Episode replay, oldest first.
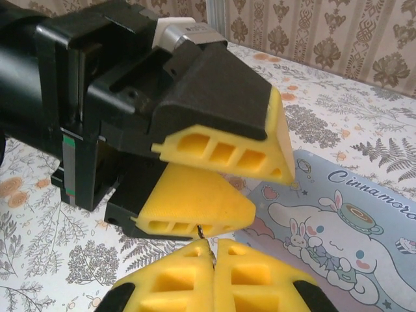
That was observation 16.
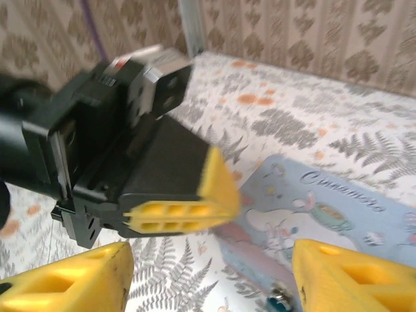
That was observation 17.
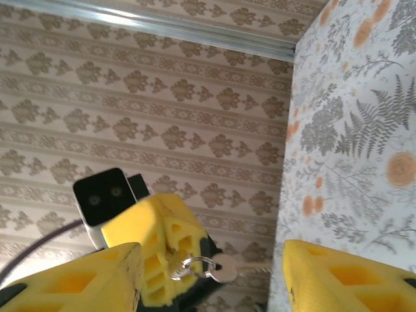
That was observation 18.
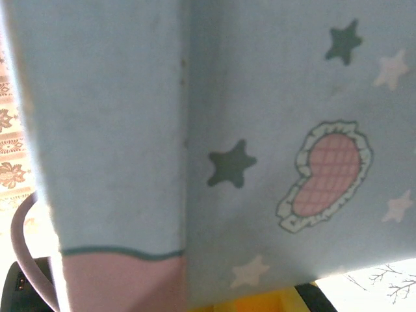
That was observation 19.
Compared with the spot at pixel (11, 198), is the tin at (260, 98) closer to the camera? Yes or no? yes
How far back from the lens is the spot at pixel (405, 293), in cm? 9.0 cm
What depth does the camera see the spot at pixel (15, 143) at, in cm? 64.0 cm
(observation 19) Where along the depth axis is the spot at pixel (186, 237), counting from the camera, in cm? 4.8 cm
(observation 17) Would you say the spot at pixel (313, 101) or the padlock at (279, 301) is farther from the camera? the spot at pixel (313, 101)
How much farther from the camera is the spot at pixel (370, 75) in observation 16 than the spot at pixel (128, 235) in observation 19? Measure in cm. 50.4 cm
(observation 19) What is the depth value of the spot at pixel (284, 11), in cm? 4.0 cm
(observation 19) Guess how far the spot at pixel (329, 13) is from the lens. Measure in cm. 4.2 cm
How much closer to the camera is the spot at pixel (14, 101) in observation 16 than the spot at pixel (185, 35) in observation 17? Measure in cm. 71.0 cm
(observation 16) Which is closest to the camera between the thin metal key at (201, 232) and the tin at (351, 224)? the thin metal key
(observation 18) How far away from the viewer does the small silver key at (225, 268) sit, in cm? 18.4 cm
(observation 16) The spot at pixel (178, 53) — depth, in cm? 10.4 cm
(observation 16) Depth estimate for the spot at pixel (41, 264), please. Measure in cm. 30.1 cm
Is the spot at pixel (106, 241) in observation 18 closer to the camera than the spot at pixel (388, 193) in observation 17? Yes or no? yes
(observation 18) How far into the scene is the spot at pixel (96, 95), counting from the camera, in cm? 71.0 cm
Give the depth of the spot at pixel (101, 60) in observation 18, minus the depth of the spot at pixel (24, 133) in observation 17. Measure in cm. 63.6 cm
